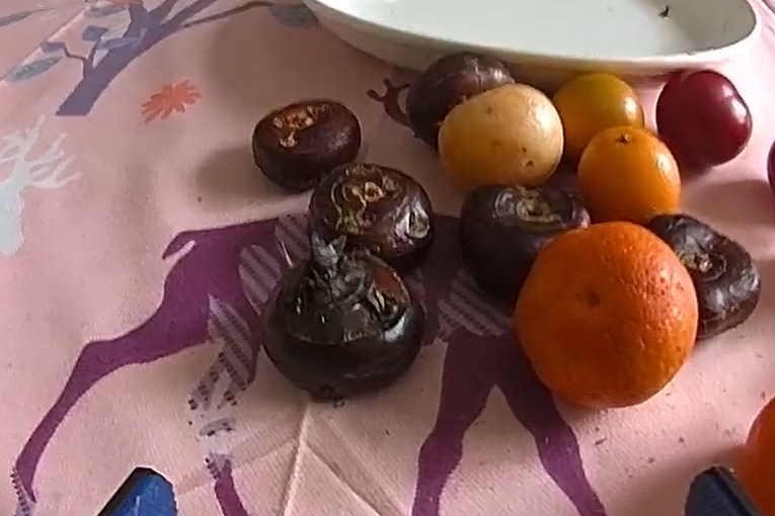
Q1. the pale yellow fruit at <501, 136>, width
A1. 41 millimetres

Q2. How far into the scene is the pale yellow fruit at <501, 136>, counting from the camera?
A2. 192 millimetres

